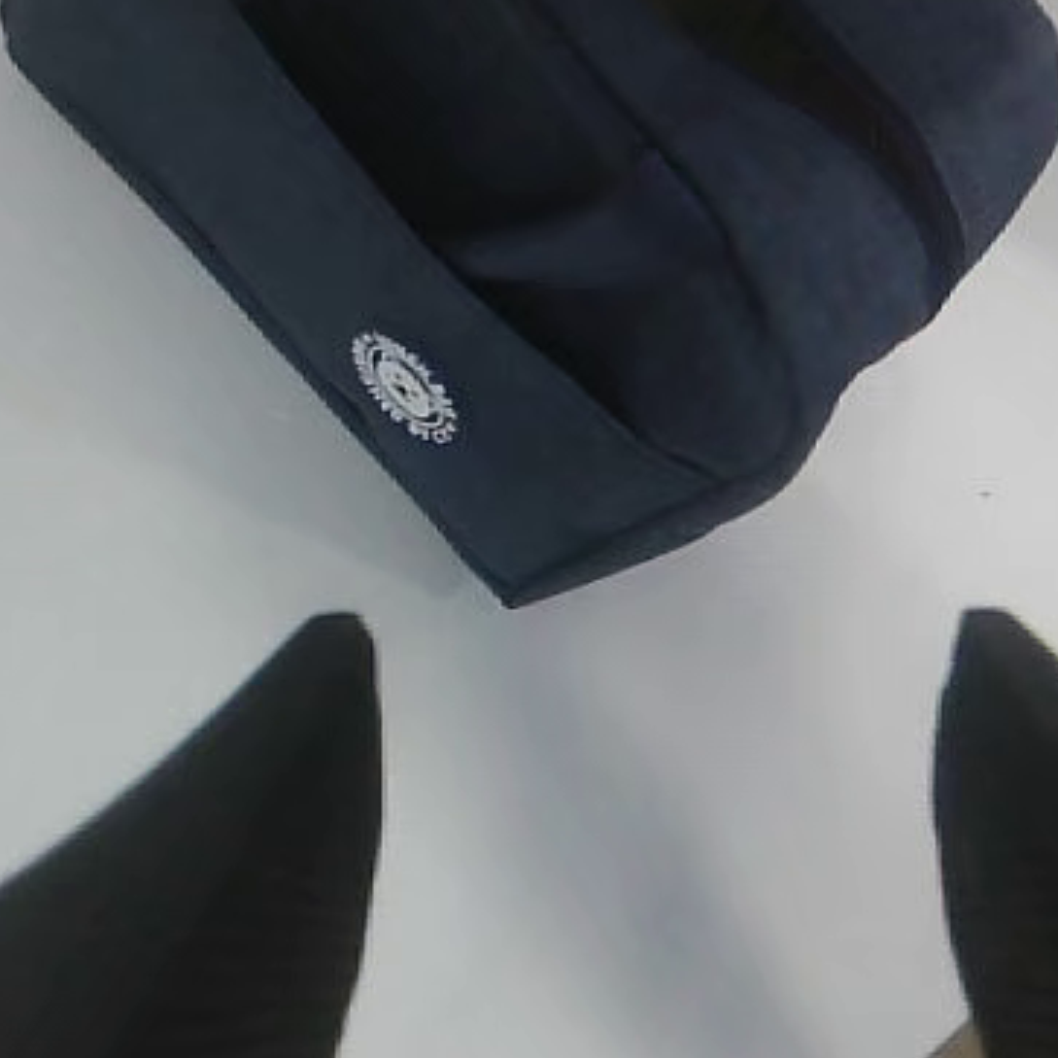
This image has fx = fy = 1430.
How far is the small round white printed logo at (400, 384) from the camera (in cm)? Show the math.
True size ~ 3.4 cm
Opposite edges: (357, 336), (450, 440)
Size in the image = sqrt((450 - 357)**2 + (440 - 336)**2) = 140 px
Distance from the camera = focal length * true size / size in the image = 1430 * 3.4 / 140 = 34.7 cm
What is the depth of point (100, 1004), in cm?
6.7
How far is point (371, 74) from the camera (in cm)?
30.2
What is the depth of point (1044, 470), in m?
0.496
